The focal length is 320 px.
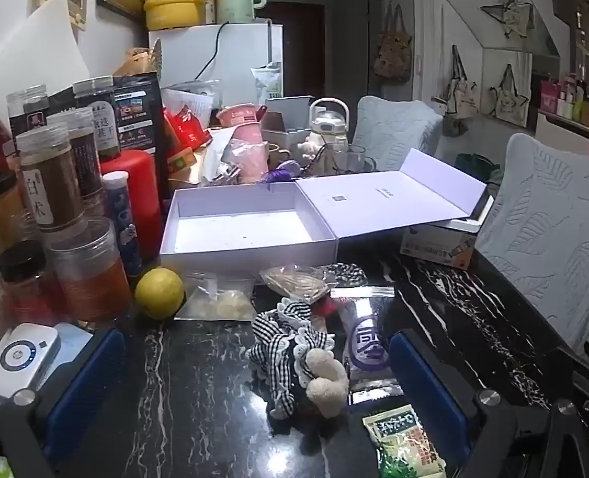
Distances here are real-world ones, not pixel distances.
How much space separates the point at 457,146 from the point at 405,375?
249.0cm

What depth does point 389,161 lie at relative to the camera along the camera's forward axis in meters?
0.893

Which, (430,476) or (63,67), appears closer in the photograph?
(430,476)

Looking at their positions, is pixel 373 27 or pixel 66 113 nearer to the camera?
pixel 66 113

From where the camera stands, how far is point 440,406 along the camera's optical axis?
7.2 centimetres

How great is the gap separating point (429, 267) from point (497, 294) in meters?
0.118

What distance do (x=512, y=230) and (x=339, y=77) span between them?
351.2 centimetres

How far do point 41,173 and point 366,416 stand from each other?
376 millimetres

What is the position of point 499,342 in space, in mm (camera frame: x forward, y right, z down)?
(321, 255, 124)

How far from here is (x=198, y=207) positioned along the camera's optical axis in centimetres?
55.9

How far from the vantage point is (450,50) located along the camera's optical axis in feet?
5.906

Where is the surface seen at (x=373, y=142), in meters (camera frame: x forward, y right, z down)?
(0.997, 0.262, -0.310)

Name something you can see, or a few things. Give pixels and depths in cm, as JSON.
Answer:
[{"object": "black marble table", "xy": [203, 431], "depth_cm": 22.6}, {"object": "open lavender box", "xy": [250, 230], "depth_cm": 52.7}, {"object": "green snack packet", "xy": [405, 452], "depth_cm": 20.5}, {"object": "gingham cloth toy", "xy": [297, 361], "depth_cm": 23.6}, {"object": "lemon", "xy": [160, 293], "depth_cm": 31.7}]

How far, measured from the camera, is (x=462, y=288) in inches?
16.45

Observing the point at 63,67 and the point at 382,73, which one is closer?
the point at 63,67

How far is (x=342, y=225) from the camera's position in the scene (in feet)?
1.412

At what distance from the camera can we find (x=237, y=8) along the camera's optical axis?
97.0 centimetres

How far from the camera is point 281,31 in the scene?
3.427ft
